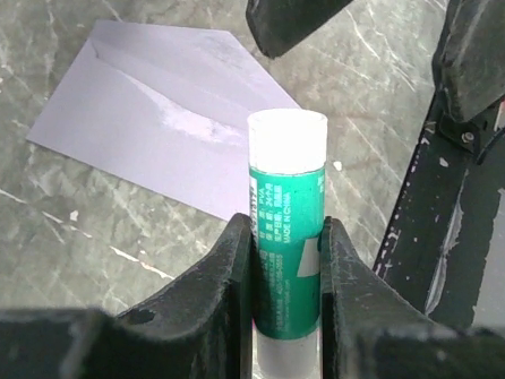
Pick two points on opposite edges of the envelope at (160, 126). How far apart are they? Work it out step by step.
Actual size ≈ 15.6 cm
Endpoints: (137, 183), (200, 29)
Size in the image = √((200 − 137)² + (183 − 29)²) = 166 px
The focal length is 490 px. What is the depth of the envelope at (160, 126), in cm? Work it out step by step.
Distance = focal length × actual size ÷ size in the image = 490 × 15.6 ÷ 166 = 46.0 cm
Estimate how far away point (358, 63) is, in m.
0.554
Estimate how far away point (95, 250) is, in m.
0.386
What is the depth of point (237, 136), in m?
0.459
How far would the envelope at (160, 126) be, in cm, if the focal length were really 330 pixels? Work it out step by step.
Distance = focal length × actual size ÷ size in the image = 330 × 15.6 ÷ 166 = 31.0 cm
